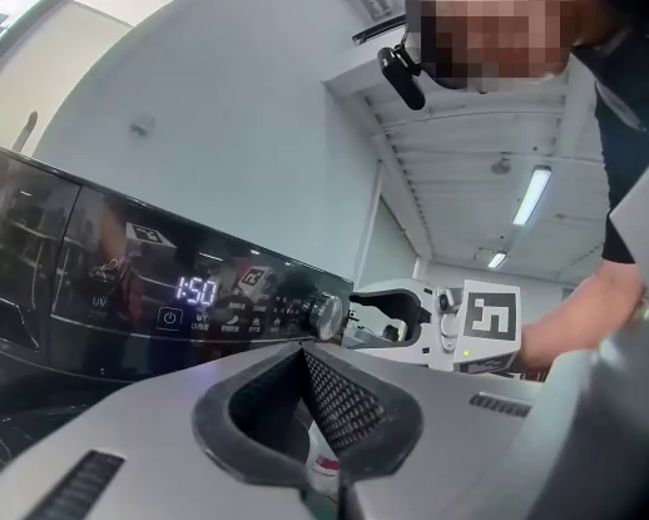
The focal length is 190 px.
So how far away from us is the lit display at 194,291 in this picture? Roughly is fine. Roughly 13 cm
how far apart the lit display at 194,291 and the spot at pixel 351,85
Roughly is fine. Roughly 184 cm
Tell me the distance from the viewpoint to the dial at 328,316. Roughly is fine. Roughly 26 cm
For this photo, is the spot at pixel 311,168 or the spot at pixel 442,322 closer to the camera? The spot at pixel 442,322
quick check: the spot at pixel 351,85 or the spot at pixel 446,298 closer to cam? The spot at pixel 446,298
